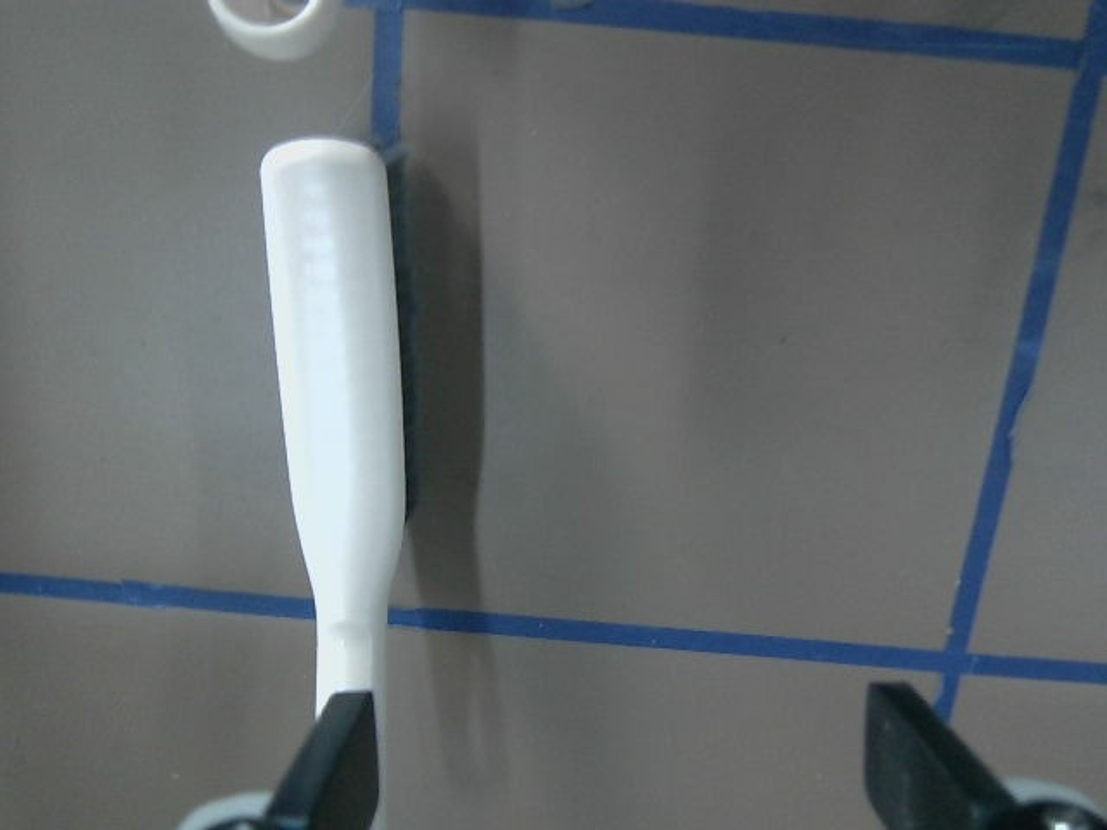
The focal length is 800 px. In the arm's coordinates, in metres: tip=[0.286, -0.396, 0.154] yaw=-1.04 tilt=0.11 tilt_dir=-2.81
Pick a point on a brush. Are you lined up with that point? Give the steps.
Brush: at (339, 383)
Where the gripper would land: (597, 481)
Offset right in the picture ≈ -0.080 m
Offset up in the picture ≈ 0.051 m
Picture right, in the arm's axes = (cos(yaw), sin(yaw)) = (cos(-1.04), sin(-1.04)) = (0.506, -0.862)
Picture up, in the arm's axes = (-sin(yaw), cos(yaw)) = (0.862, 0.506)
Move = offset right × picture right + offset up × picture up = -0.080 × (0.506, -0.862) + 0.051 × (0.862, 0.506) = (0.003, 0.095) m
New position = tip + move = (0.286, -0.396) + (0.003, 0.095) = (0.289, -0.301) m
Distance to move = √(0.003² + 0.095²) = 0.095 m
Lined up (within 0.02 m)? 0.095 ≥ 0.02, so no
